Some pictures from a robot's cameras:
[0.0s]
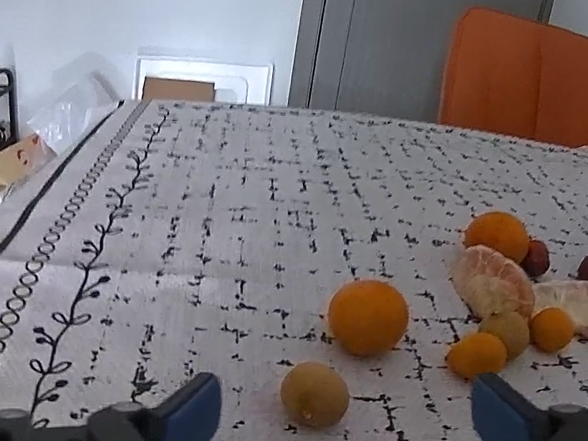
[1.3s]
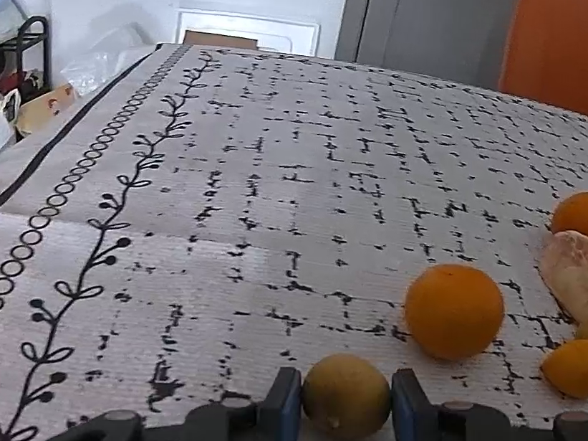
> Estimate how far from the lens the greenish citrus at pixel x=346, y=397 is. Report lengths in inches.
5.6 in
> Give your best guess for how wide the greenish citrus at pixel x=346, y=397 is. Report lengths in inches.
1.0 in
